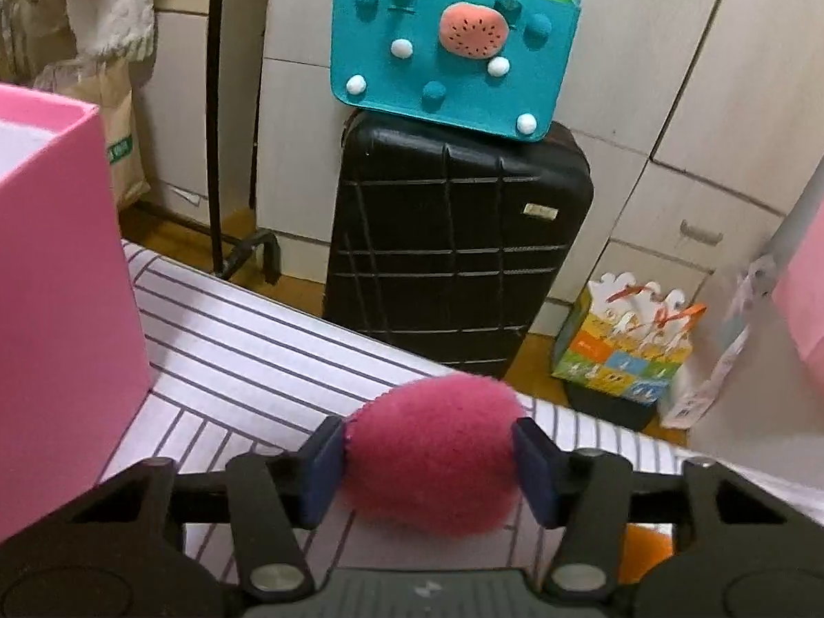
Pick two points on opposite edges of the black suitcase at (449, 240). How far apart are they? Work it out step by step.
Real size ~ 33.1 cm
Edge pixels: (333, 228), (566, 254)
Size in pixels = sqrt((566 - 333)**2 + (254 - 228)**2) = 234 px
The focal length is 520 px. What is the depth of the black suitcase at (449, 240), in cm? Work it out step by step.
Distance from the camera = focal length * real size / size in pixels = 520 * 33.1 / 234 = 73.6 cm
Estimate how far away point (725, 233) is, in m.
0.87
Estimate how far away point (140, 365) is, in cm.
15.4
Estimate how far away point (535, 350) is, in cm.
111.7
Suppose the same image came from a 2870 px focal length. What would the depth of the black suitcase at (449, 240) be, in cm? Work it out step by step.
Distance from the camera = focal length * real size / size in pixels = 2870 * 33.1 / 234 = 406.0 cm
